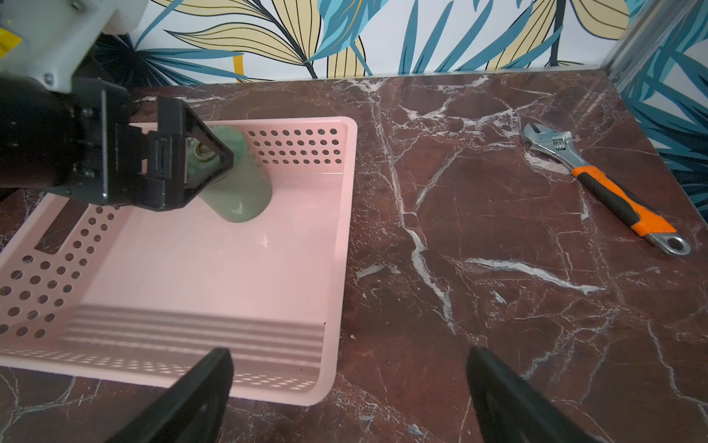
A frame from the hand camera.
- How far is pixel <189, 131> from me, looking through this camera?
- The depth is 17.0cm.
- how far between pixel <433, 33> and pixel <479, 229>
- approx 33.4cm
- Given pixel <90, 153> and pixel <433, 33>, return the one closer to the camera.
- Pretty sure it's pixel <90, 153>.
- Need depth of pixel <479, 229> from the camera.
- That's 29.3cm.
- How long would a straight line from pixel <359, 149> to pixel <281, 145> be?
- Looks like 11.6cm.
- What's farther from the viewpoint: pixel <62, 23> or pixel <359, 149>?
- Pixel <359, 149> is further away.
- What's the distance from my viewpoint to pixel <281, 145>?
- The depth is 32.1cm.
